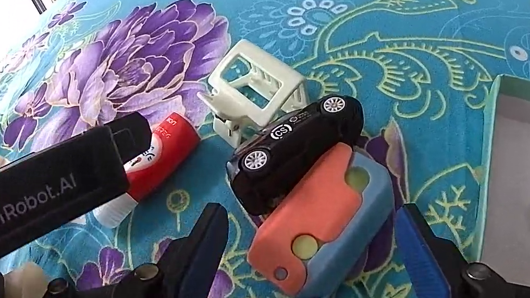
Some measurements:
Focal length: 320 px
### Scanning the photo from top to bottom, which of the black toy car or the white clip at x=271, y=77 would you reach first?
The white clip

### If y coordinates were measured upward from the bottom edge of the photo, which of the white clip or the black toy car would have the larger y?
The white clip

